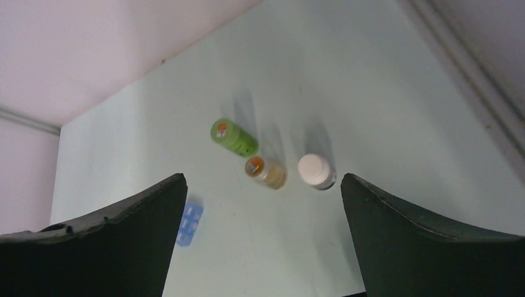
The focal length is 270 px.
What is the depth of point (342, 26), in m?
0.569
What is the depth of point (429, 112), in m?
0.443
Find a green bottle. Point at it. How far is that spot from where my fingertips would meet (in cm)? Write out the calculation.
Where the fingertips would meet: pixel (263, 180), depth ≈ 14.9 cm
Green bottle: pixel (228, 134), depth ≈ 47.8 cm
Ahead = object depth − fingertip depth = 47.8 − 14.9 = 32.9 cm
Right of the fingertips ≈ -6.4 cm
Down from the fingertips ≈ -4.4 cm
Straight-line distance = √(ahead² + right² + down²) = √(32.9² + (-6.4)² + (-4.4)²) = 33.8 cm
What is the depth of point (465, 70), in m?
0.445
